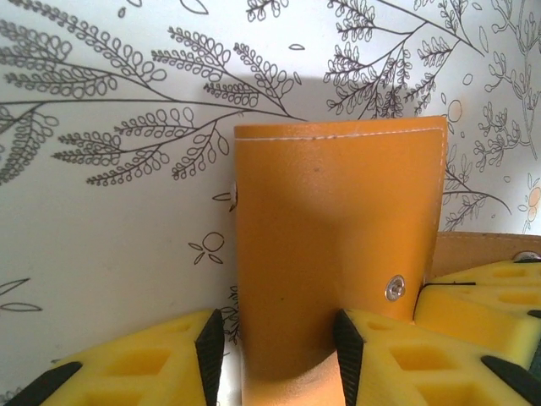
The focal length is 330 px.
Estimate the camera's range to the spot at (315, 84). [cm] It's roughly 10 centimeters from the lens.
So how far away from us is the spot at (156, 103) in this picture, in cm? I'd say 8 centimeters.
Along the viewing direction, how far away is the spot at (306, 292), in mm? Somewhere near 87 millimeters.
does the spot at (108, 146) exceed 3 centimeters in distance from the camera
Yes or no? Yes
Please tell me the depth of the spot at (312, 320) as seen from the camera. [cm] 9 centimeters or so.
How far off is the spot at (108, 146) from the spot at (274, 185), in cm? 4 centimeters or so.
